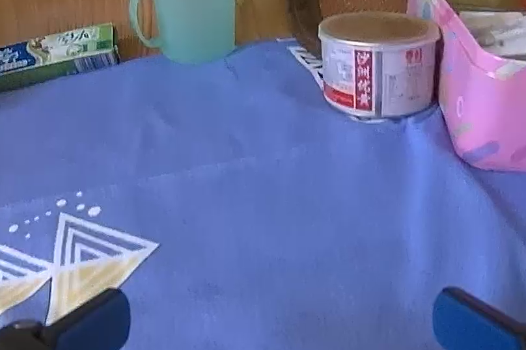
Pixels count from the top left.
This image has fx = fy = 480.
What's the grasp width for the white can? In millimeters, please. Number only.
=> 79
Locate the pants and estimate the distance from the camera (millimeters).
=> Not in frame
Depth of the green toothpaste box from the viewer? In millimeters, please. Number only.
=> 422
